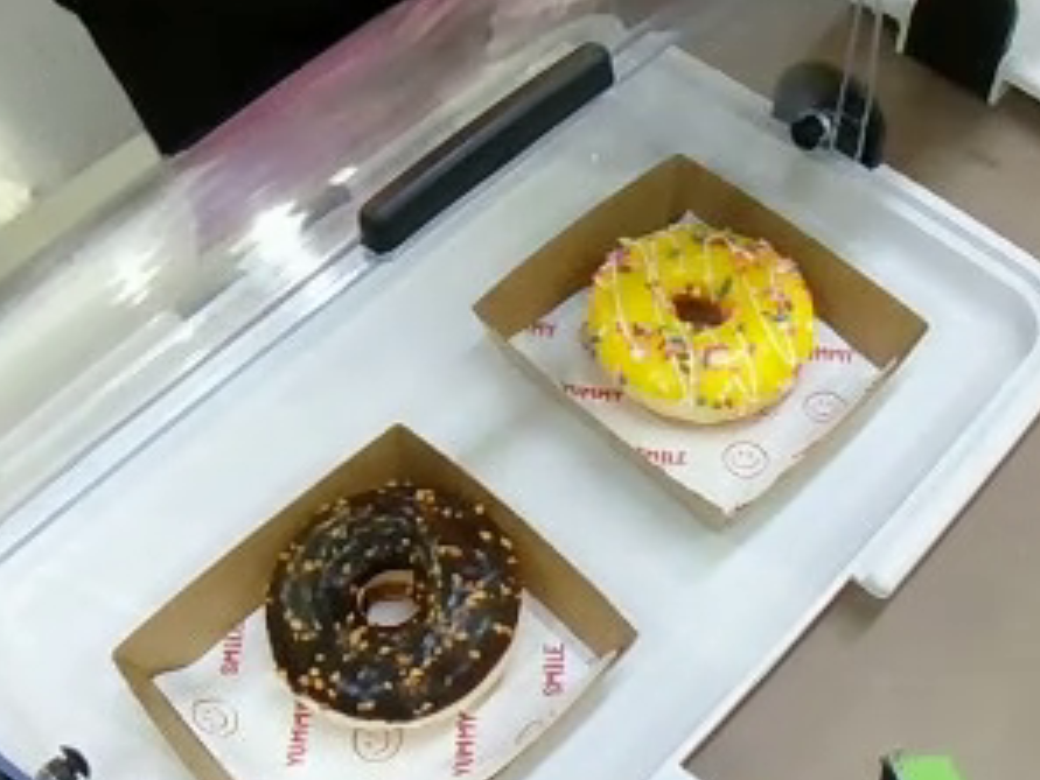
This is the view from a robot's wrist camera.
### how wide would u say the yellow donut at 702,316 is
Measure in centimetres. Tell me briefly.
9.2 cm or so.

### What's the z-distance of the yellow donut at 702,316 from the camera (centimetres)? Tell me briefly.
51.9 cm or so.

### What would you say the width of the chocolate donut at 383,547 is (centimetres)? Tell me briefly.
Approximately 9.2 cm.

